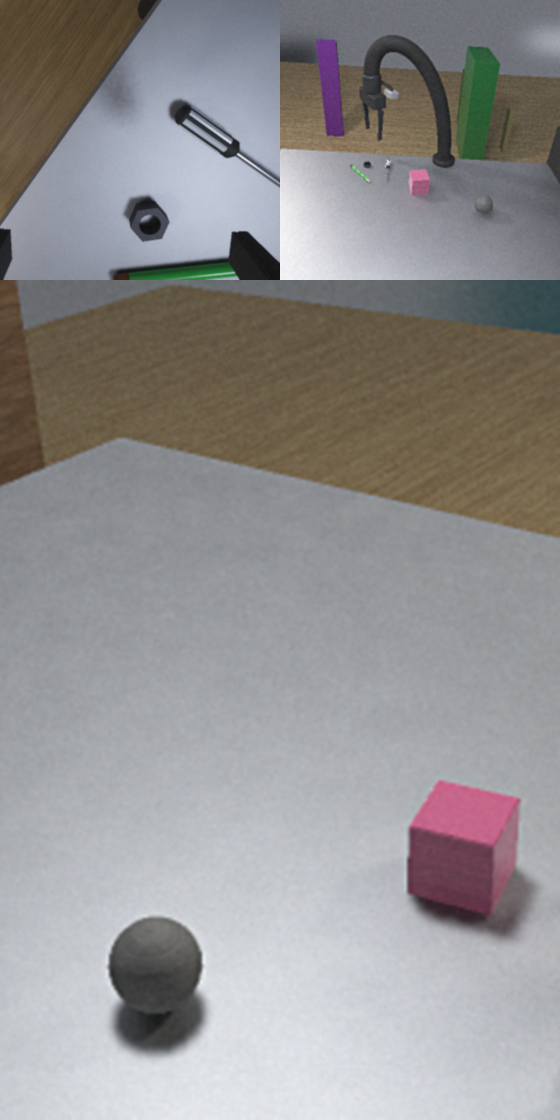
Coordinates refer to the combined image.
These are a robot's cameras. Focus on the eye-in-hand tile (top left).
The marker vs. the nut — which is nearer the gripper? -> the nut
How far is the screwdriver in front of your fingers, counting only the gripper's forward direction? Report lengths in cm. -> 9.8 cm
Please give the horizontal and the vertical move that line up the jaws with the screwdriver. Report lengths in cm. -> 7.8 cm to the right and 1.8 cm up
